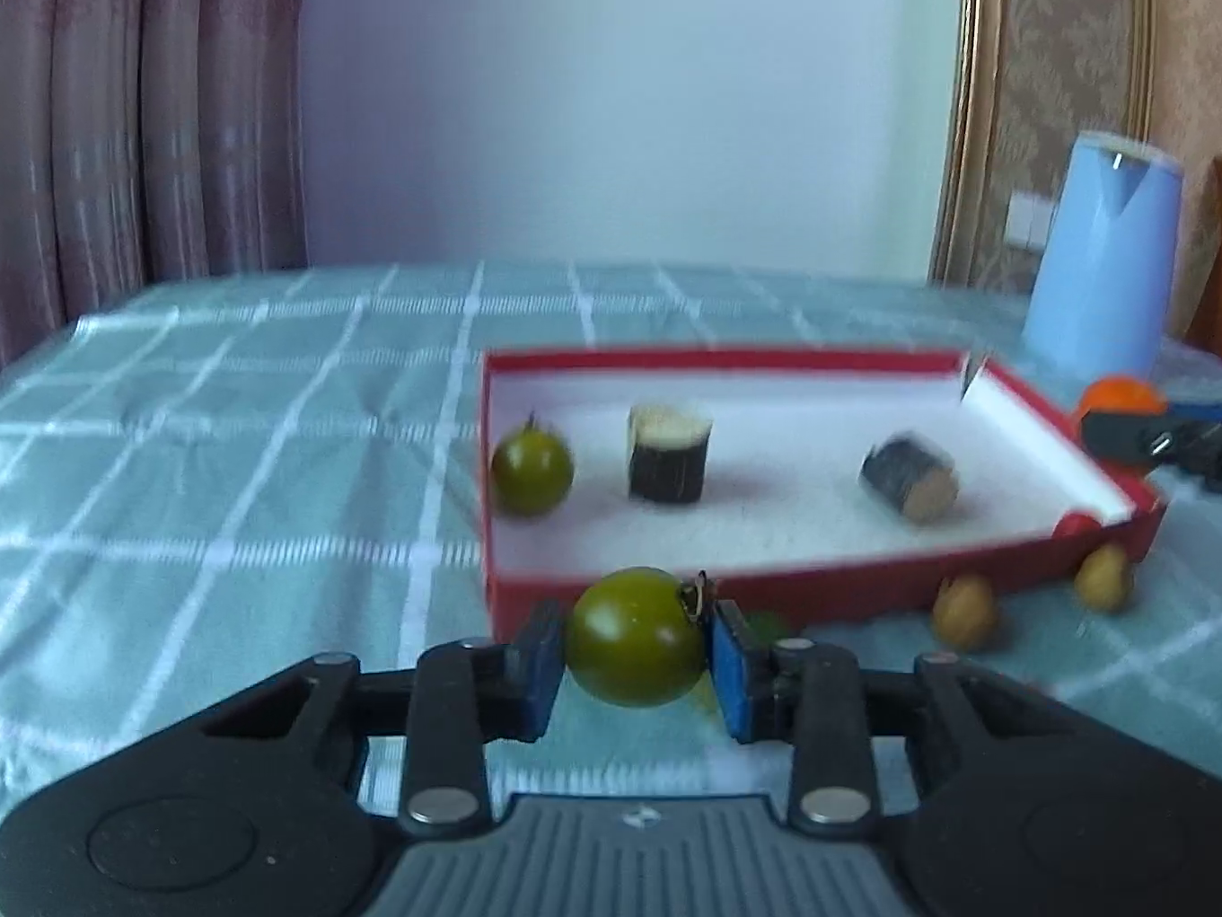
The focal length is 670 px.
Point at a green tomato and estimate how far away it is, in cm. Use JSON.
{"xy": [635, 635], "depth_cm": 13.6}
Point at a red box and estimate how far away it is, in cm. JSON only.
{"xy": [848, 579], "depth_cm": 21.3}
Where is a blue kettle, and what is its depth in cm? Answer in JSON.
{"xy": [1104, 251], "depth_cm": 49.4}
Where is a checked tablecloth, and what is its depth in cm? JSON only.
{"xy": [166, 458], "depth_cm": 28.6}
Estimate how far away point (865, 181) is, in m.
1.094
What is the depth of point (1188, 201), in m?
0.942
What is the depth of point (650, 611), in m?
0.139
